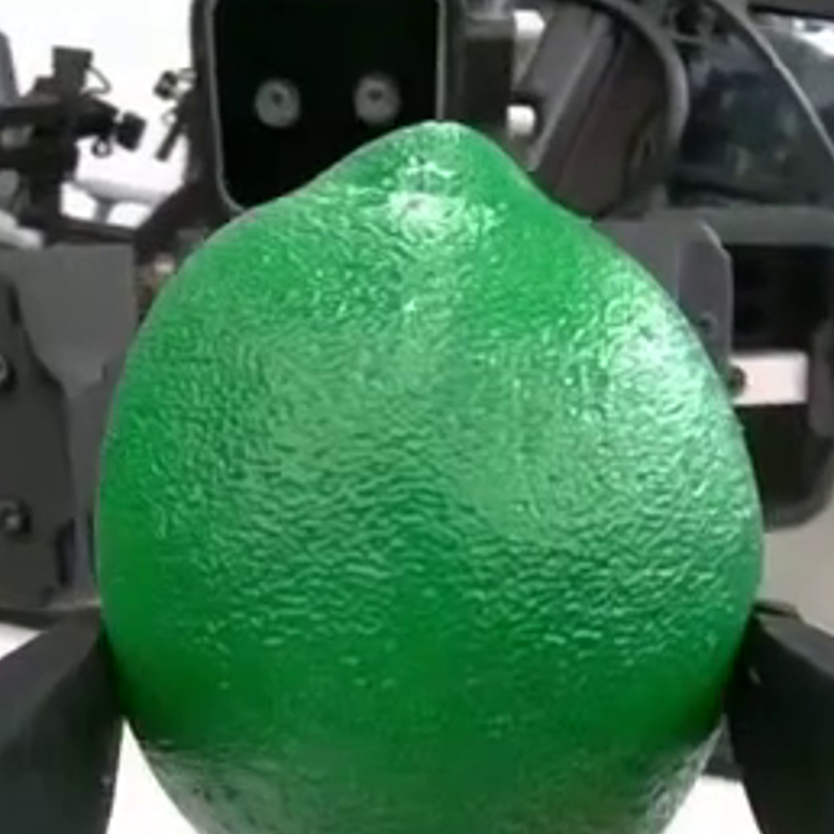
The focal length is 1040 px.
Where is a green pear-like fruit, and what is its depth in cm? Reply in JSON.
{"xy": [428, 515], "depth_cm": 8.9}
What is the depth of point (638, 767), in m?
0.09
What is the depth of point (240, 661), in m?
0.09
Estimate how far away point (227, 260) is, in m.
0.10
